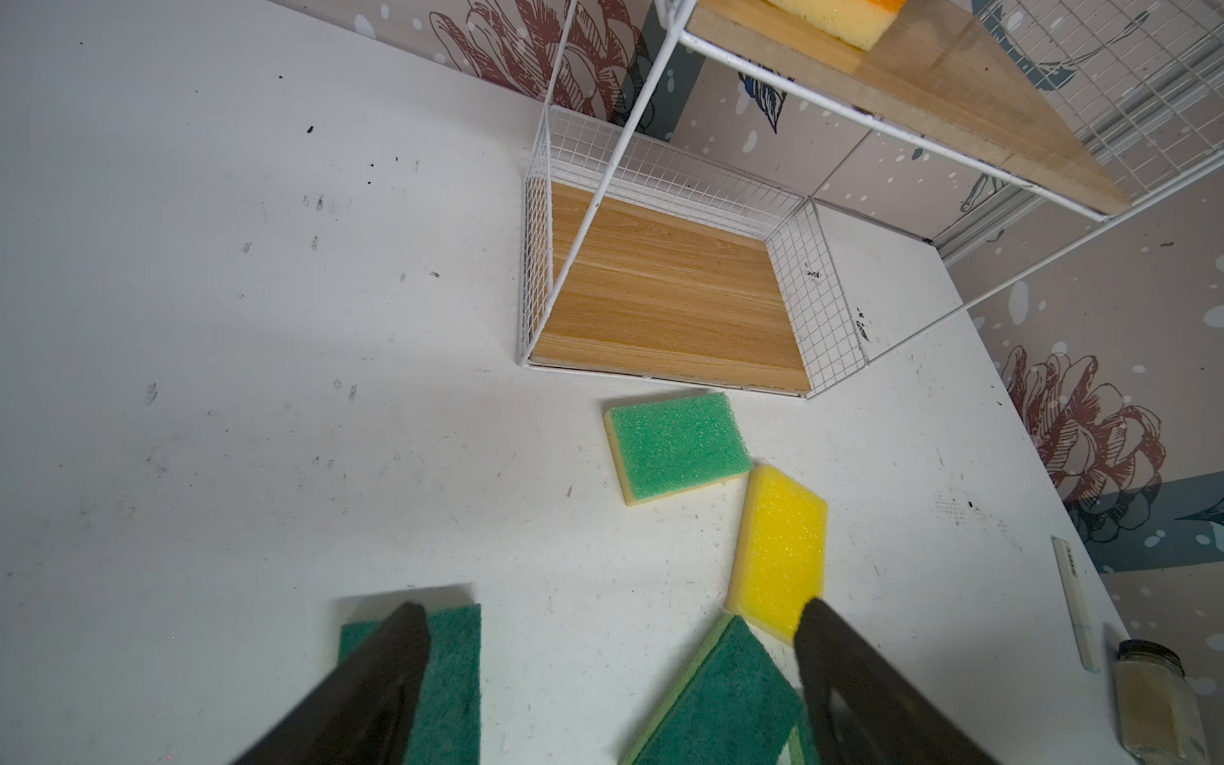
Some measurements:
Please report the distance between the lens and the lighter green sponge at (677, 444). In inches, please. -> 13.5 in, roughly.
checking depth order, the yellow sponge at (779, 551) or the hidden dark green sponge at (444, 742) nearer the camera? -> The hidden dark green sponge is in front.
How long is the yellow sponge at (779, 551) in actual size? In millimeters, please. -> Around 114 mm long.
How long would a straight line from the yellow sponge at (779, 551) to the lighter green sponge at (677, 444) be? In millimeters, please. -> I'd say 111 mm.
